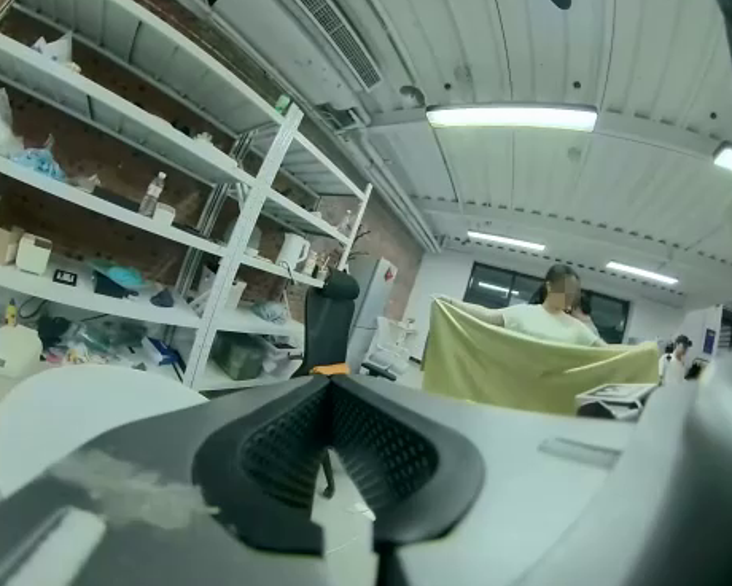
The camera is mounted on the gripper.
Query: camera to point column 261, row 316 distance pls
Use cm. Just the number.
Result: 158.7
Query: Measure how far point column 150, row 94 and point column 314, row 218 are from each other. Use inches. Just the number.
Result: 53.4
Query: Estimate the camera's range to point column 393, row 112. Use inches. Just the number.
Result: 74.4
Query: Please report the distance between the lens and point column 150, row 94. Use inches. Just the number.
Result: 30.0
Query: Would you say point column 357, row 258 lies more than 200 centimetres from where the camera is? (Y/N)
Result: Y.
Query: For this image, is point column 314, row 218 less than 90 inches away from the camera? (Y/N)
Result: Y.
